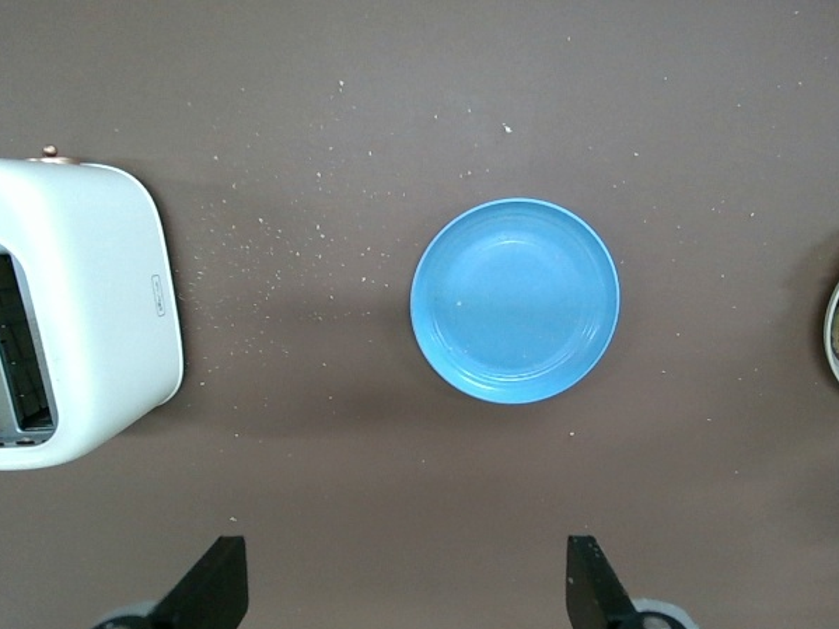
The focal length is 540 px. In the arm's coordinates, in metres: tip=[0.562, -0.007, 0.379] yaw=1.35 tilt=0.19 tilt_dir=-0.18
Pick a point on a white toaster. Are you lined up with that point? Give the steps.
White toaster: at (84, 342)
Going straight down, the gripper lands at: (429, 298)
Error right in the picture ~ -0.244 m
Error up in the picture ~ 0.003 m
Picture right, in the arm's axes = (cos(yaw), sin(yaw)) = (cos(1.35), sin(1.35)) = (0.219, 0.976)
Picture up, in the arm's axes = (-sin(yaw), cos(yaw)) = (-0.976, 0.219)
Move = error right * picture right + error up * picture up = -0.244 * (0.219, 0.976) + 0.003 * (-0.976, 0.219) = (-0.056, -0.237) m
Goal = tip + move = (0.562, -0.007) + (-0.056, -0.237) = (0.506, -0.244) m
Length of the move = sqrt((-0.056)**2 + (-0.237)**2) = 0.244 m
Lined up (within 0.02 m)? 0.244 >= 0.02, so no
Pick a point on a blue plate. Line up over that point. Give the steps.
Blue plate: at (514, 293)
Going straight down, the gripper lands at: (429, 298)
Error right in the picture ~ 0.083 m
Error up in the picture ~ 0.003 m
Picture right, in the arm's axes = (cos(yaw), sin(yaw)) = (cos(1.35), sin(1.35)) = (0.219, 0.976)
Picture up, in the arm's axes = (-sin(yaw), cos(yaw)) = (-0.976, 0.219)
Move = error right * picture right + error up * picture up = 0.083 * (0.219, 0.976) + 0.003 * (-0.976, 0.219) = (0.015, 0.082) m
Goal = tip + move = (0.562, -0.007) + (0.015, 0.082) = (0.577, 0.075) m
Length of the move = sqrt(0.015**2 + 0.082**2) = 0.083 m
Lined up to begin with (within 0.02 m)? 0.083 >= 0.02, so no
